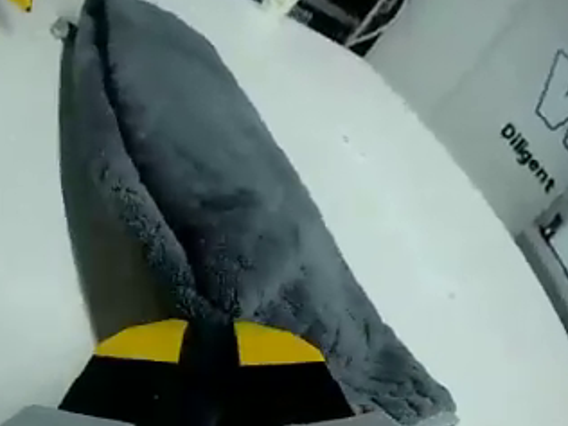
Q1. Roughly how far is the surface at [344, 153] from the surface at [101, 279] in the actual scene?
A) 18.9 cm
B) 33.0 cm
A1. B) 33.0 cm

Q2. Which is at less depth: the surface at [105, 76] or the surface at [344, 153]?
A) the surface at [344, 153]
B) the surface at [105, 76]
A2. B) the surface at [105, 76]

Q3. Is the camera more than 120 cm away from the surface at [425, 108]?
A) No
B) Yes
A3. B) Yes

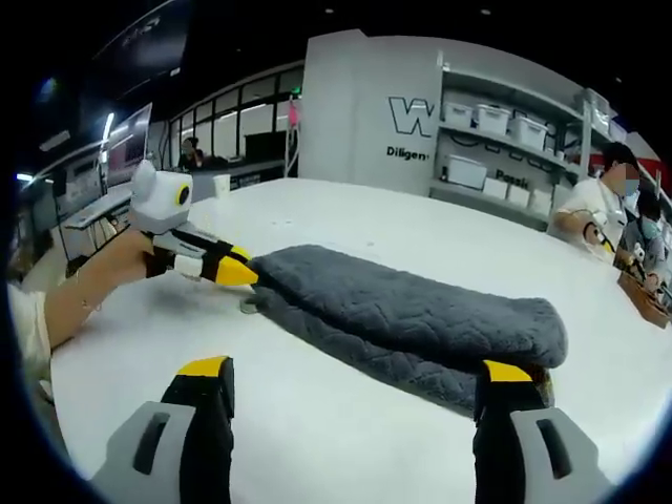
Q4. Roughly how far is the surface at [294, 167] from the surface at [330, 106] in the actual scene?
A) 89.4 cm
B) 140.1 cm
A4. A) 89.4 cm

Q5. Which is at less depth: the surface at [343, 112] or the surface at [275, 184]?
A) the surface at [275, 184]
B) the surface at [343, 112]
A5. A) the surface at [275, 184]

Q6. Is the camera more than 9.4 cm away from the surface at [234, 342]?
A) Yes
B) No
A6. A) Yes

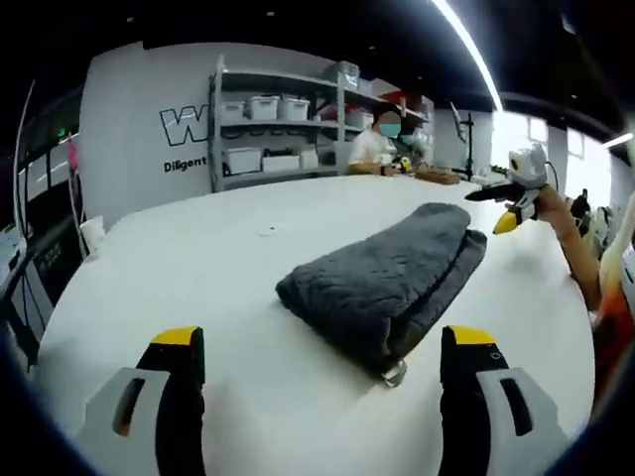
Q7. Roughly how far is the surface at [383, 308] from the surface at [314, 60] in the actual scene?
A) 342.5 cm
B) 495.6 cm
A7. A) 342.5 cm

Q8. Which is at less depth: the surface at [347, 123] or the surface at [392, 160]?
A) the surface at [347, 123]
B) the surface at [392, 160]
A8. B) the surface at [392, 160]

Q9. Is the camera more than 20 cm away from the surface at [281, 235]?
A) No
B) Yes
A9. B) Yes

